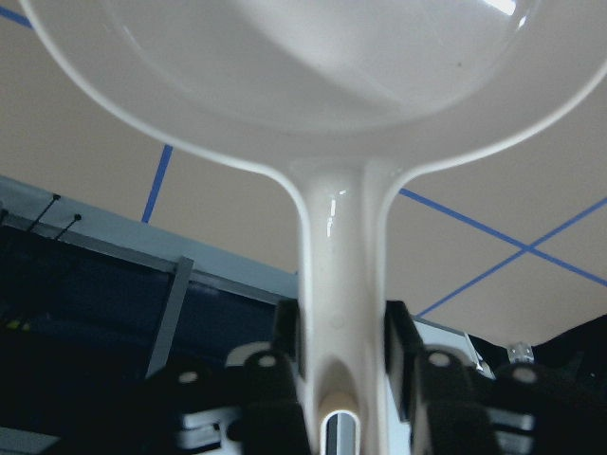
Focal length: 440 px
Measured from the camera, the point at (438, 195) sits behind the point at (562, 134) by 8.4 cm.
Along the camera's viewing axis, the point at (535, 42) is 17.7 cm out.
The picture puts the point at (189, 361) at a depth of 10.6 cm.
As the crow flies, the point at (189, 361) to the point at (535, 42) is 17.6 cm.
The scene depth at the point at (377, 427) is 14.5 cm.
